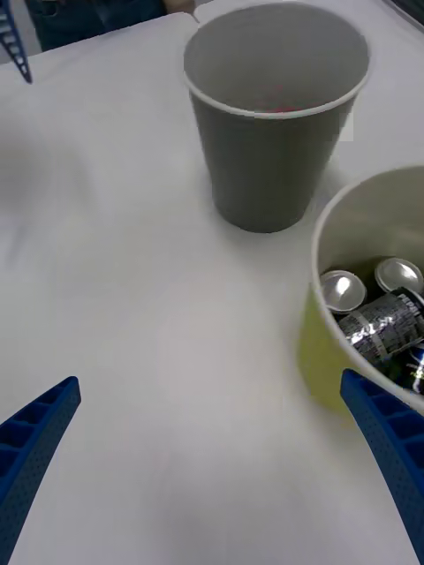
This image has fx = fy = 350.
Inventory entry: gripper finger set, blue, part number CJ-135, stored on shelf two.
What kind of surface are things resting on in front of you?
They are resting on a smooth, whitish tabletop.

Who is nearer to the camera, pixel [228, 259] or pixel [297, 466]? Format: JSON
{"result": "pixel [297, 466]"}

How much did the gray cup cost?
I can't tell what the gray cup cost from a photo.

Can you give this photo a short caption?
Two cups stand on a pale tabletop, one gray and one yellow-green holding small metallic cylinders, with blue gripper fingers at the edges.

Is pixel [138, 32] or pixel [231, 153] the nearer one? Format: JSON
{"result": "pixel [231, 153]"}

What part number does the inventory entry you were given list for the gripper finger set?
The entry lists part number CJ-135.

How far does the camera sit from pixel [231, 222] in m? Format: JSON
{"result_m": 0.543}

